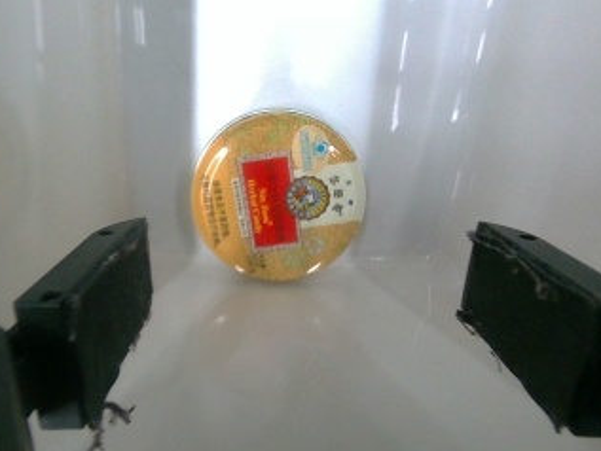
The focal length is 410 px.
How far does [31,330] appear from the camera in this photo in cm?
6.1

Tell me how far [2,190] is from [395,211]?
0.185 meters

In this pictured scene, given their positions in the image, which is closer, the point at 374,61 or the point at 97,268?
the point at 97,268

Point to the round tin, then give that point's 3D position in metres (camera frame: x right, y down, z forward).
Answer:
(279, 194), at (-0.008, -0.012, 0.162)

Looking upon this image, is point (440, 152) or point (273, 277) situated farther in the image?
point (440, 152)

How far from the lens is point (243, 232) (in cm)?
16.6

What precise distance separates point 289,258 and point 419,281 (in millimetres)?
76

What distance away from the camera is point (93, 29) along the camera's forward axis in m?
0.163

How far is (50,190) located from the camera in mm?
182

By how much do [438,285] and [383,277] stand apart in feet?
0.088

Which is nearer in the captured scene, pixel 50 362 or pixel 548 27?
pixel 50 362

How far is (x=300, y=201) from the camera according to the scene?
163mm

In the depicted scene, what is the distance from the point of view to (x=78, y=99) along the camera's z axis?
17.1 centimetres

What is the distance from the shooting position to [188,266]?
20.0 cm

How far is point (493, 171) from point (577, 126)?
4.2 cm

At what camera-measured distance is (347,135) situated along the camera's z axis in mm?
189

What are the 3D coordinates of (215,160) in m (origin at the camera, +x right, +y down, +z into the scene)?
(-0.033, -0.025, 0.158)

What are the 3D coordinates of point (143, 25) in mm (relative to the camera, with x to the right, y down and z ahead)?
(-65, -83, 165)
